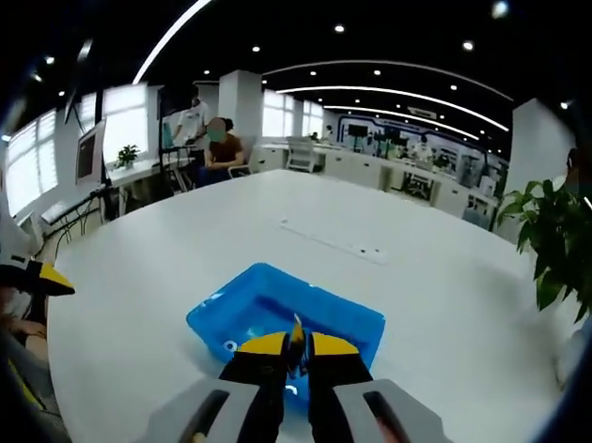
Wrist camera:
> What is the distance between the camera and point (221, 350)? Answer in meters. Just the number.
0.145
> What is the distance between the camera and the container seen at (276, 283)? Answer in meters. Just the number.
0.237
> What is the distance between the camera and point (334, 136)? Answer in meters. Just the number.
5.381
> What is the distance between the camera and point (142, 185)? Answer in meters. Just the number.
2.117
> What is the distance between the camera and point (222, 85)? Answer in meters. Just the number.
3.417
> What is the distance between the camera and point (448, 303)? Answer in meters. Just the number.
0.245
